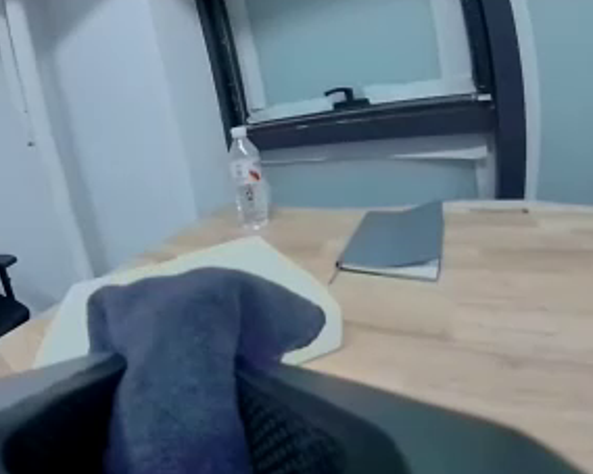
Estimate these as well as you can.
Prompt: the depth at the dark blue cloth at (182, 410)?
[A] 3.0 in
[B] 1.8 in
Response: [A]

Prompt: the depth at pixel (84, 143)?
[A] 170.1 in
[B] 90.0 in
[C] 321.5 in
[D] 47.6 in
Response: [D]

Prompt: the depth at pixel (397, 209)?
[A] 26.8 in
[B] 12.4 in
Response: [A]

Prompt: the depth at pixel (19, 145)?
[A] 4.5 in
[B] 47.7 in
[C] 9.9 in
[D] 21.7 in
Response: [B]

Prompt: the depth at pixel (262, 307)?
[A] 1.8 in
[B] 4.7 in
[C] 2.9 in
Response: [B]

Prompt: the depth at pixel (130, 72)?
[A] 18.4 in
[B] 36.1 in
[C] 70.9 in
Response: [B]

